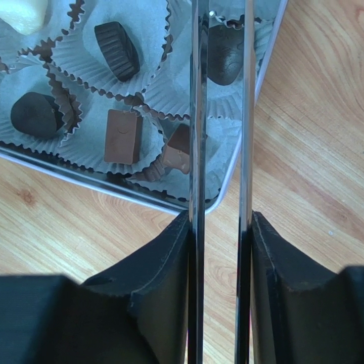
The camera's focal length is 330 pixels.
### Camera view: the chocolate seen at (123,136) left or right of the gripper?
left

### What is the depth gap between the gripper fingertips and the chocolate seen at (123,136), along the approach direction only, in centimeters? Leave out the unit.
8.1

